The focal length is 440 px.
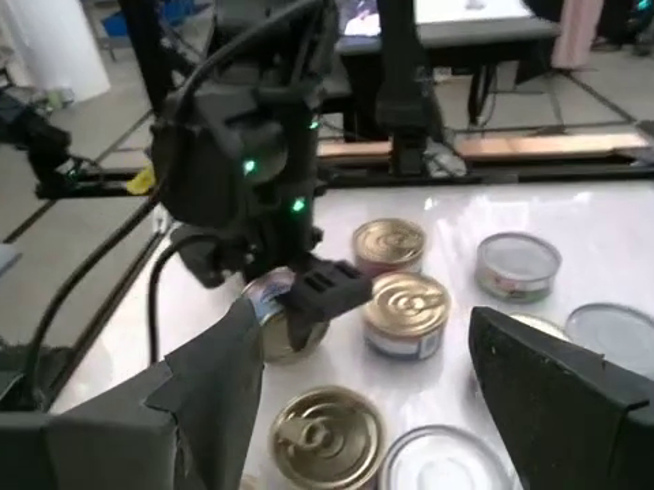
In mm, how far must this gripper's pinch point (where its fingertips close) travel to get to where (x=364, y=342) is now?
343

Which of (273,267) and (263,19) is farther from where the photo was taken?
(273,267)

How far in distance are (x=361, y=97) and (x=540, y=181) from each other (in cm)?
43.0

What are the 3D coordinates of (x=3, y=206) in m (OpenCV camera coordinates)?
(-1.863, -0.224, 2.516)

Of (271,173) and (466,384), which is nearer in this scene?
(271,173)

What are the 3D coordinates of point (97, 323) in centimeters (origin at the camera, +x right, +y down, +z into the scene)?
(-25.8, 8.8, 49.3)

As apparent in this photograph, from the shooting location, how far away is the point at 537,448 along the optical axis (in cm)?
7.8

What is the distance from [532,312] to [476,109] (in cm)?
105.1

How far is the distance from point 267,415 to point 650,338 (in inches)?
13.28

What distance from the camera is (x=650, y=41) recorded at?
3.972m

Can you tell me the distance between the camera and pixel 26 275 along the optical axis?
1969 mm

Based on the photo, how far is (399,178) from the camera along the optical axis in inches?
26.95

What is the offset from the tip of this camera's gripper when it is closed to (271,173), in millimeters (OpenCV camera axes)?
(-43, -61, 150)

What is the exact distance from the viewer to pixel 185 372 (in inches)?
2.76

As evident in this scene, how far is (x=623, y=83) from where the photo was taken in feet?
10.991

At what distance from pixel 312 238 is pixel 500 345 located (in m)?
0.269

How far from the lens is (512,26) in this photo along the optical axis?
0.908m

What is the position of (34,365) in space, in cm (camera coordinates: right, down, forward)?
(-26.7, 11.0, 39.8)

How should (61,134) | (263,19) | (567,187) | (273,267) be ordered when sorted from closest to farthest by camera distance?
1. (263,19)
2. (273,267)
3. (567,187)
4. (61,134)

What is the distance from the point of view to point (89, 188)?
0.746m

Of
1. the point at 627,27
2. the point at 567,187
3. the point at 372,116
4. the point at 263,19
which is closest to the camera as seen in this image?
the point at 263,19

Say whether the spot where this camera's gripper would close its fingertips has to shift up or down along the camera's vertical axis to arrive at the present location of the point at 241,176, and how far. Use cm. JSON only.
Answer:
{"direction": "up", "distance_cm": 5.5}

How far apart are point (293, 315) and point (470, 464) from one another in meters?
0.161

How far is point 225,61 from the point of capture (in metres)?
0.252

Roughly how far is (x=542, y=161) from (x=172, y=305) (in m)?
0.601

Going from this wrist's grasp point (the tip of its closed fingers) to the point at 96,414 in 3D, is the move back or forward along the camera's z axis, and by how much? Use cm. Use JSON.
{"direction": "back", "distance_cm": 5.3}

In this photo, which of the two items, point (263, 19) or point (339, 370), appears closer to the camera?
point (263, 19)
